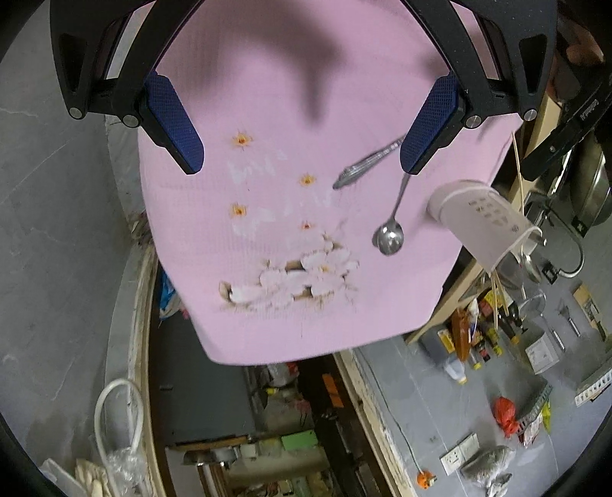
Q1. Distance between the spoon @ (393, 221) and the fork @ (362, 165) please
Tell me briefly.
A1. Somewhere around 102 millimeters.

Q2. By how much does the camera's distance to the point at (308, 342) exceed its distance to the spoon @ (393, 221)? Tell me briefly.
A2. I'd say 133 millimeters.

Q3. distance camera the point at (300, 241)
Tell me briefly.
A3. Estimated at 256 millimeters.

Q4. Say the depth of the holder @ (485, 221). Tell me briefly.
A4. It's roughly 217 millimeters from the lens.

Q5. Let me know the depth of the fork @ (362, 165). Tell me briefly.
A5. That's 213 millimeters.

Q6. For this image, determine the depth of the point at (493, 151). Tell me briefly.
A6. Around 255 millimeters.

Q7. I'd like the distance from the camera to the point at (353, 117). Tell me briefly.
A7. Maybe 178 millimeters.

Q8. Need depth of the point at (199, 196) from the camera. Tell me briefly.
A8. The point at (199, 196) sits about 184 millimeters away.

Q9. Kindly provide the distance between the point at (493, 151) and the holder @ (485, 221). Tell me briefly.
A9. I get 142 millimeters.

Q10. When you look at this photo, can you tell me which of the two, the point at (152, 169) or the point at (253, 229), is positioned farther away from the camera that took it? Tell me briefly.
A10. The point at (253, 229), I'd say.

